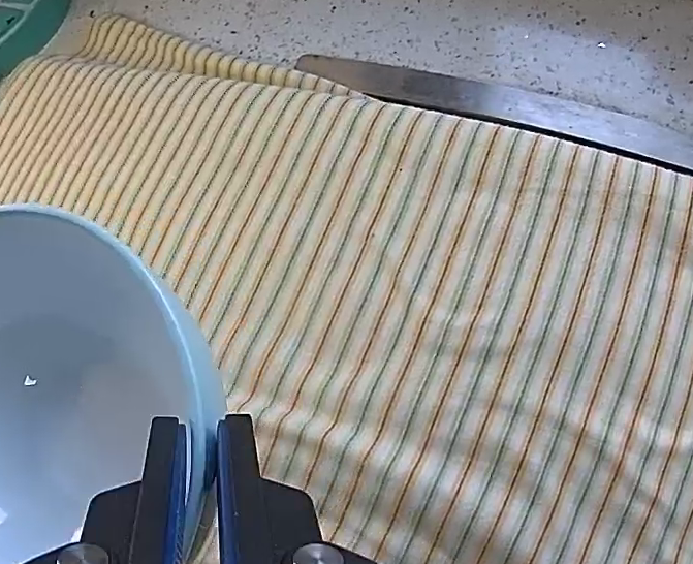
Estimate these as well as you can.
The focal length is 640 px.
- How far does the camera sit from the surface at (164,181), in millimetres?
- I'd estimate 310 mm.
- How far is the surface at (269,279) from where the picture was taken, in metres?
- Somewhere near 0.280 m.
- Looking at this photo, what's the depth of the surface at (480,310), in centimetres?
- Estimated at 25.5 cm.
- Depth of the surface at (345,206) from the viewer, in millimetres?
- Depth: 285 mm.
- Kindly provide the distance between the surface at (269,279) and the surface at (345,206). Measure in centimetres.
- The distance is about 4.7 cm.
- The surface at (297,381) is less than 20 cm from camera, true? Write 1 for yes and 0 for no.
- 0
